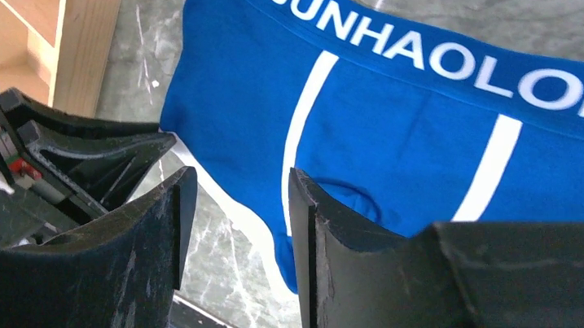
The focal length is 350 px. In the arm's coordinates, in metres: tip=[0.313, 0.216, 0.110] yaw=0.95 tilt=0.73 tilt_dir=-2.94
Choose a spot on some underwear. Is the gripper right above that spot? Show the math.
Underwear: at (433, 124)
Going straight down, the gripper lands at: (323, 117)
Gap right in the picture ≈ 0.060 m
Gap up in the picture ≈ 0.007 m
Picture right, in the arm's axes = (cos(yaw), sin(yaw)) = (cos(0.95), sin(0.95)) = (0.582, 0.813)
Picture up, in the arm's axes = (-sin(yaw), cos(yaw)) = (-0.813, 0.582)
Move = gap right × picture right + gap up × picture up = 0.060 × (0.582, 0.813) + 0.007 × (-0.813, 0.582) = (0.029, 0.053) m
Goal = tip + move = (0.313, 0.216) + (0.029, 0.053) = (0.342, 0.269) m
Distance to move = √(0.029² + 0.053²) = 0.060 m
Lined up (within 0.02 m)? 0.060 ≥ 0.02, so no
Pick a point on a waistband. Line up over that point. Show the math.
Waistband: at (536, 88)
Going straight down, the gripper lands at: (323, 117)
Gap right in the picture ≈ 0.096 m
Gap up in the picture ≈ 0.034 m
Picture right, in the arm's axes = (cos(yaw), sin(yaw)) = (cos(0.95), sin(0.95)) = (0.582, 0.813)
Picture up, in the arm's axes = (-sin(yaw), cos(yaw)) = (-0.813, 0.582)
Move = gap right × picture right + gap up × picture up = 0.096 × (0.582, 0.813) + 0.034 × (-0.813, 0.582) = (0.028, 0.098) m
Goal = tip + move = (0.313, 0.216) + (0.028, 0.098) = (0.341, 0.314) m
Distance to move = √(0.028² + 0.098²) = 0.102 m
Lined up already (within 0.02 m)? 0.102 ≥ 0.02, so no
